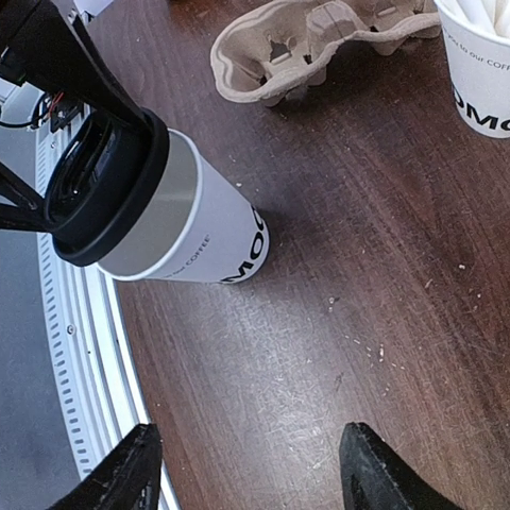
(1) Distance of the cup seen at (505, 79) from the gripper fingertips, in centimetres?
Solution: 20.0 cm
